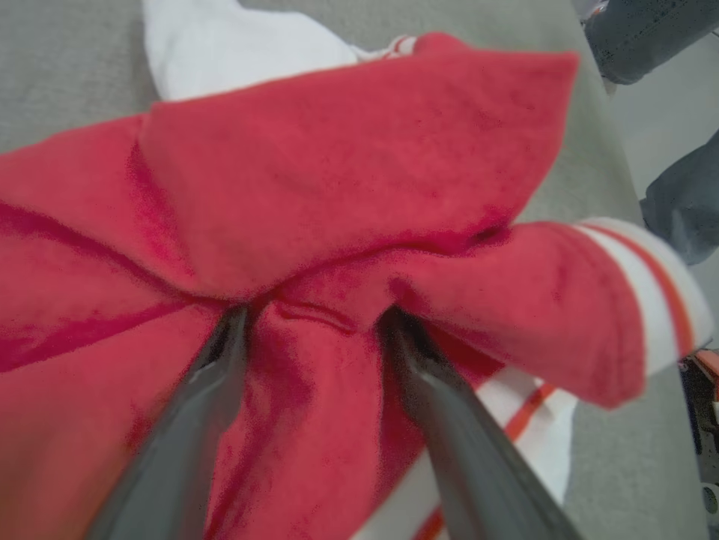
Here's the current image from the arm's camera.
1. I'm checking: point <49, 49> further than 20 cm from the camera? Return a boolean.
false
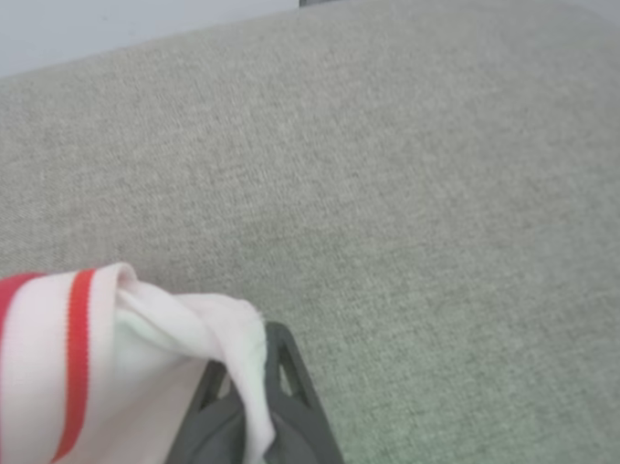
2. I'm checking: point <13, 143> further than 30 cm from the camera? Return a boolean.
false
